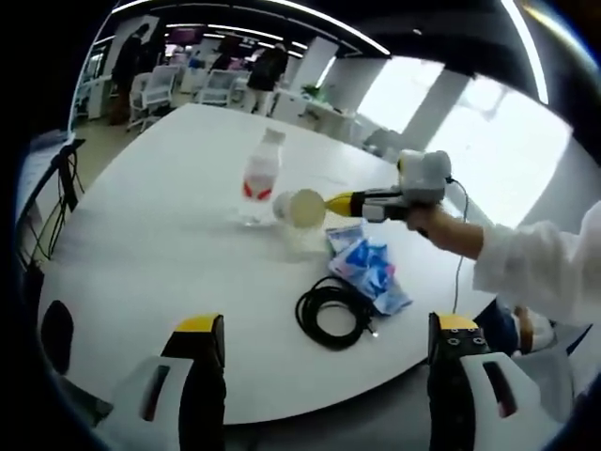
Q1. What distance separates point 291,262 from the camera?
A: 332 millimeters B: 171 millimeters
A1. A: 332 millimeters

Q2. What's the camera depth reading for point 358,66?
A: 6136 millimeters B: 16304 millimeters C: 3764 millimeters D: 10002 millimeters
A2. C: 3764 millimeters

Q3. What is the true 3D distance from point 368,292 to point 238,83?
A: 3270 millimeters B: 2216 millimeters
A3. A: 3270 millimeters

